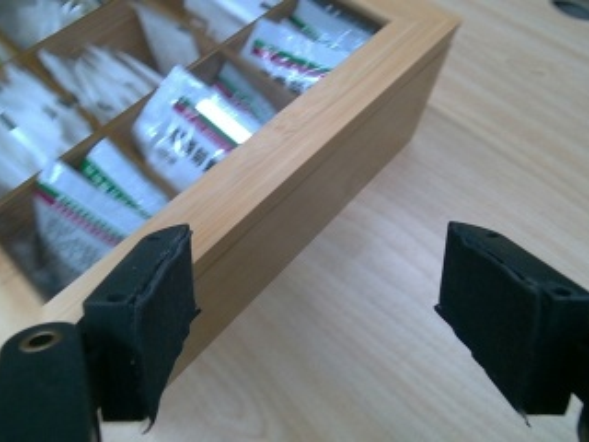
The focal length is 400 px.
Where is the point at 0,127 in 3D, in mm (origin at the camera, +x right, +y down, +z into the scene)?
(-134, -42, 177)

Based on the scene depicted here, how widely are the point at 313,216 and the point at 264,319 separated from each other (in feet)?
0.197

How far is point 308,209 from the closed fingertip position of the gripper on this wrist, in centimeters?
7.7

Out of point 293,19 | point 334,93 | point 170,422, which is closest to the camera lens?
point 334,93

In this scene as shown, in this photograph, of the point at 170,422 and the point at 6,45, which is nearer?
the point at 170,422

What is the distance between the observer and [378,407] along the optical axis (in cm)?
19.1

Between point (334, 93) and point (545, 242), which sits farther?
point (545, 242)

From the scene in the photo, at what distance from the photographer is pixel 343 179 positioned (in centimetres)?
20.2

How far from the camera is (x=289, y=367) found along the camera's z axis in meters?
0.199

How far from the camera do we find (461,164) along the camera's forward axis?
0.832ft

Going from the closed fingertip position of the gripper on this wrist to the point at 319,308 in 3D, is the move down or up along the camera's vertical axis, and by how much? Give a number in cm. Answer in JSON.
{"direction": "down", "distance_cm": 4.0}

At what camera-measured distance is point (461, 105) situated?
27.5 cm

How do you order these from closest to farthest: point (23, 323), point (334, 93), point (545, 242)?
1. point (23, 323)
2. point (334, 93)
3. point (545, 242)

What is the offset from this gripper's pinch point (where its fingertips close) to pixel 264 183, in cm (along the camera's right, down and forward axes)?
(-1.7, -2.0, 3.3)

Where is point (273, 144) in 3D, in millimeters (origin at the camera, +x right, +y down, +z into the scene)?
(-8, -29, 153)

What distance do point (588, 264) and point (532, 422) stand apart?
0.094m

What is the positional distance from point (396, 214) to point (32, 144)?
191mm

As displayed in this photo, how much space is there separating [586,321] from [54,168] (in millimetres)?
175

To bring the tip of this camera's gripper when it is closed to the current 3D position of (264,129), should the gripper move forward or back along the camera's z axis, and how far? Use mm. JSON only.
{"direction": "forward", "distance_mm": 42}

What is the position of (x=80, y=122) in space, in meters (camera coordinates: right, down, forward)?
(-0.095, -0.044, 0.173)

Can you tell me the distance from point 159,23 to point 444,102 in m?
0.188

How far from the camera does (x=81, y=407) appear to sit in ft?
0.164

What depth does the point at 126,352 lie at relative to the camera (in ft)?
0.213

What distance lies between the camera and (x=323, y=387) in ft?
0.638

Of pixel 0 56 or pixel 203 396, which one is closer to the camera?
pixel 203 396

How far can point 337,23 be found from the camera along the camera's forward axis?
0.661 feet

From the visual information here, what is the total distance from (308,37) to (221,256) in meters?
0.116
